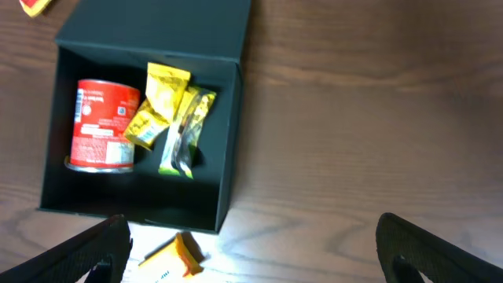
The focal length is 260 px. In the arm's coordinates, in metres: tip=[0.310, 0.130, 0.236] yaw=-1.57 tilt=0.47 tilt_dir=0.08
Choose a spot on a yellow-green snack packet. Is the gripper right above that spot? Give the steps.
Yellow-green snack packet: at (184, 132)
Spot straight below the gripper: (257, 174)
Gap right in the image ~ -0.087 m
Gap up in the image ~ 0.052 m
Image right, in the arm's axes = (cos(yaw), sin(yaw)) = (cos(-1.57), sin(-1.57)) = (0.001, -1.000)
Image up, in the arm's axes = (-sin(yaw), cos(yaw)) = (1.000, 0.001)
Move = gap right * image right + gap up * image up = -0.087 * (0.001, -1.000) + 0.052 * (1.000, 0.001) = (0.052, 0.087) m
Target = tip + move = (0.310, 0.130) + (0.052, 0.087) = (0.362, 0.217) m
Length of the move = sqrt(0.052**2 + 0.087**2) = 0.101 m
Lined up (within 0.02 m)? 0.101 >= 0.02, so no
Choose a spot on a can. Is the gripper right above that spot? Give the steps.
Can: at (102, 154)
Spot straight below the gripper: (257, 174)
Gap right in the image ~ -0.169 m
Gap up in the image ~ 0.025 m
Image right, in the arm's axes = (cos(yaw), sin(yaw)) = (cos(-1.57), sin(-1.57)) = (0.001, -1.000)
Image up, in the arm's axes = (-sin(yaw), cos(yaw)) = (1.000, 0.001)
Move = gap right * image right + gap up * image up = -0.169 * (0.001, -1.000) + 0.025 * (1.000, 0.001) = (0.025, 0.169) m
Target = tip + move = (0.310, 0.130) + (0.025, 0.169) = (0.335, 0.299) m
Length of the move = sqrt(0.025**2 + 0.169**2) = 0.171 m
Lined up (within 0.02 m)? 0.171 >= 0.02, so no
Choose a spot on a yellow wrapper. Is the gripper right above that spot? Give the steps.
Yellow wrapper: at (168, 79)
Spot straight below the gripper: (257, 174)
Gap right in the image ~ -0.105 m
Gap up in the image ~ 0.114 m
Image right, in the arm's axes = (cos(yaw), sin(yaw)) = (cos(-1.57), sin(-1.57)) = (0.001, -1.000)
Image up, in the arm's axes = (-sin(yaw), cos(yaw)) = (1.000, 0.001)
Move = gap right * image right + gap up * image up = -0.105 * (0.001, -1.000) + 0.114 * (1.000, 0.001) = (0.114, 0.105) m
Target = tip + move = (0.310, 0.130) + (0.114, 0.105) = (0.424, 0.235) m
Length of the move = sqrt(0.114**2 + 0.105**2) = 0.155 m
Lined up (within 0.02 m)? 0.155 >= 0.02, so no
